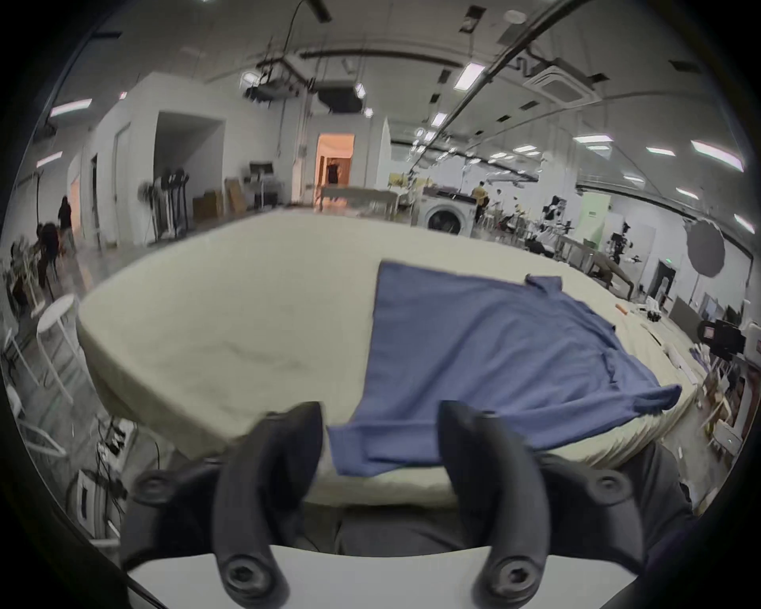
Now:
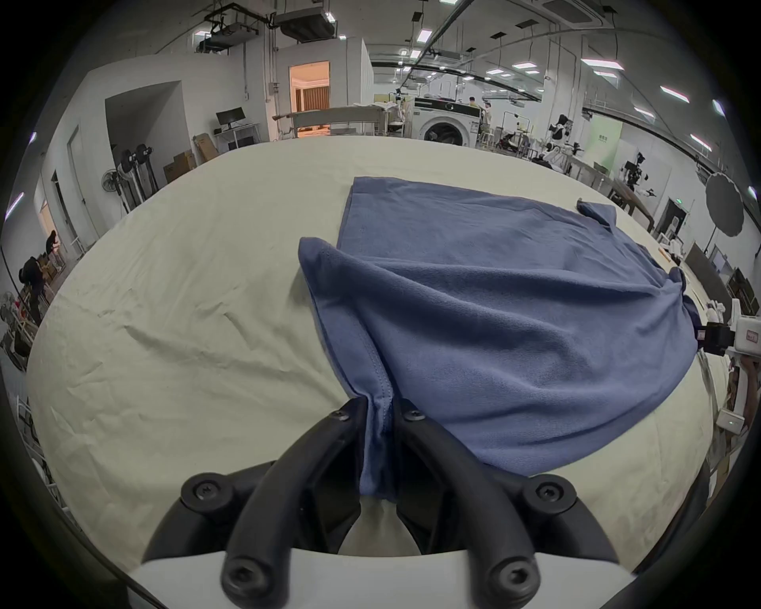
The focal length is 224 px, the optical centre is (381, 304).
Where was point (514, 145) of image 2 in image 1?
[512, 226]
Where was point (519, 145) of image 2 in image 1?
[516, 227]
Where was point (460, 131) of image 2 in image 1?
[459, 217]
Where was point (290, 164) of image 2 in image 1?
[337, 240]
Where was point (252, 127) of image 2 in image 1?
[278, 184]
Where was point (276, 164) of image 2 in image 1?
[326, 238]
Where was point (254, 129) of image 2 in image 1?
[280, 186]
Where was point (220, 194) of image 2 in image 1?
[295, 250]
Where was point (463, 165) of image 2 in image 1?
[448, 254]
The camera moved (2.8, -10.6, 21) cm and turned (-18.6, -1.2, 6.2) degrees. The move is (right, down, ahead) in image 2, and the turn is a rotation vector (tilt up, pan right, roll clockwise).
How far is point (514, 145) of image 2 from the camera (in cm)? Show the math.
In image 1: (512, 226)
Lens distortion: too large to triangulate
Depth ≈ 543.9 cm
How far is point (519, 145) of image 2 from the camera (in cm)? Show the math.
In image 1: (516, 227)
Lens distortion: too large to triangulate
Depth ≈ 525.5 cm
